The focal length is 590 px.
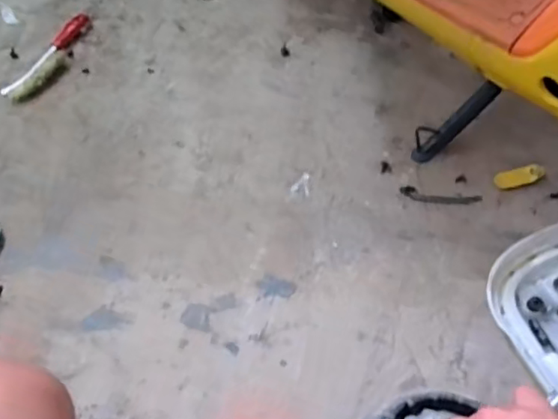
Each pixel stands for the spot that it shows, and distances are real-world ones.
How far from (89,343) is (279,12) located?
2.279 ft

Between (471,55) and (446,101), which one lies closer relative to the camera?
(471,55)

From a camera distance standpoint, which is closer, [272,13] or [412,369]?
[412,369]

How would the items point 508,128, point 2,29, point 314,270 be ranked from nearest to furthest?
point 314,270 < point 508,128 < point 2,29

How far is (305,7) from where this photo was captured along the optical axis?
3.675ft

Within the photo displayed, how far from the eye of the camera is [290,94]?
100.5 centimetres

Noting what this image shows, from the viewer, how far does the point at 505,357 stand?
743 millimetres

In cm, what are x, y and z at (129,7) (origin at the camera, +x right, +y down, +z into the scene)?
(-29.4, -39.7, 115.2)

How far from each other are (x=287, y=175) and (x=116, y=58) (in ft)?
1.351

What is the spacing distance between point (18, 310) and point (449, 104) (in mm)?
724

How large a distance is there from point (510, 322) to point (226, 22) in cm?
72.3

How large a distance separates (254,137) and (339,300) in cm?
31.4

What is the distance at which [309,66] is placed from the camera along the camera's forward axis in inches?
41.09

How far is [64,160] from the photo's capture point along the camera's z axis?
3.059 ft

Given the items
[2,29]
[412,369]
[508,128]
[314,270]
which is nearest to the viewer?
[412,369]

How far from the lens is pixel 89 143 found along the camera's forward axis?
951 mm

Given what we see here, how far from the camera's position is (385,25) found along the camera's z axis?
1.087 metres

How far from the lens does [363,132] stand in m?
0.954

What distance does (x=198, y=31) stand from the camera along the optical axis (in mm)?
1094

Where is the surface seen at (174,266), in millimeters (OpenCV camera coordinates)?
(-149, 81, 832)

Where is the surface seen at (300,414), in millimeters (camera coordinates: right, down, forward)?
(27, 253, 727)

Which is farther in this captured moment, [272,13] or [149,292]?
[272,13]

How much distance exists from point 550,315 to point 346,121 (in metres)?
0.425
